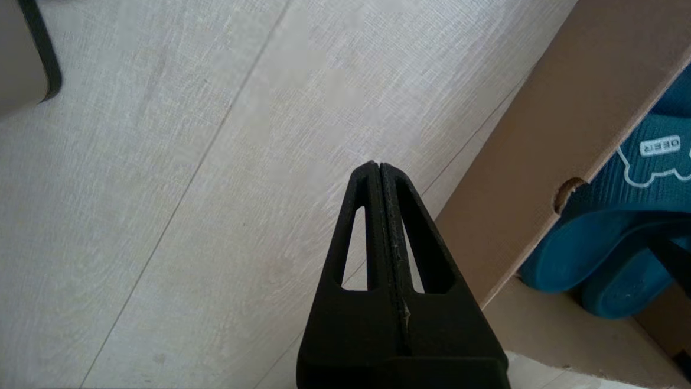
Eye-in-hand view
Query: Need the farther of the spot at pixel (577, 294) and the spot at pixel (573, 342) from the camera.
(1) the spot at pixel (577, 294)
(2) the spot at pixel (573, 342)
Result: (1)
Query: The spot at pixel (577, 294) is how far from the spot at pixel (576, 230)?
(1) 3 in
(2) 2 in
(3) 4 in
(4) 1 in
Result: (3)
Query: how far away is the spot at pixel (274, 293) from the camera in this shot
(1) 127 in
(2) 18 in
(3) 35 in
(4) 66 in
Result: (2)
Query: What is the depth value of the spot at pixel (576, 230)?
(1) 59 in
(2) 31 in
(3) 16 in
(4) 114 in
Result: (3)
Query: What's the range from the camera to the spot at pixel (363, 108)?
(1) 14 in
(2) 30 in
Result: (1)
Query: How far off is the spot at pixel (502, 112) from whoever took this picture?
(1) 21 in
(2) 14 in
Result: (2)
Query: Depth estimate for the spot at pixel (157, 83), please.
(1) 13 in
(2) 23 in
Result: (1)
